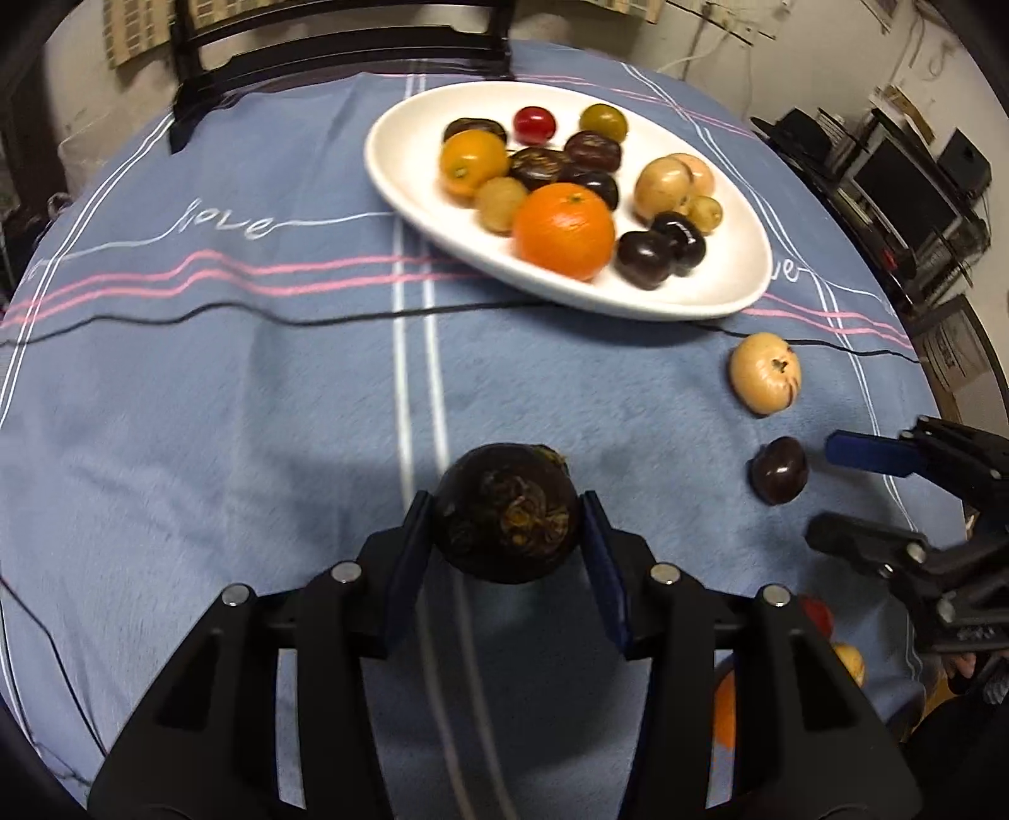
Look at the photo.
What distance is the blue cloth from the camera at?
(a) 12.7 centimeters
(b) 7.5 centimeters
a
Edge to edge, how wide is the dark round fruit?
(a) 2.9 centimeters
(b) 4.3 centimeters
b
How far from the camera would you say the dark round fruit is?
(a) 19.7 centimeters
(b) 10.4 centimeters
b
